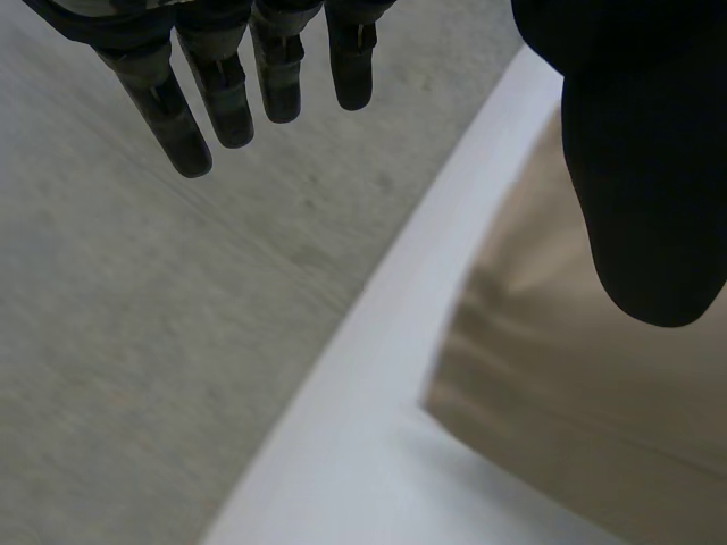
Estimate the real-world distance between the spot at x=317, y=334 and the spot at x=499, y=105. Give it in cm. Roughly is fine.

47 cm

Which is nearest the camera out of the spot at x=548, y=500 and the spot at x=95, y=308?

The spot at x=548, y=500

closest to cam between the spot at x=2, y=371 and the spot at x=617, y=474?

The spot at x=617, y=474

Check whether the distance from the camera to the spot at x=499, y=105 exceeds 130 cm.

No

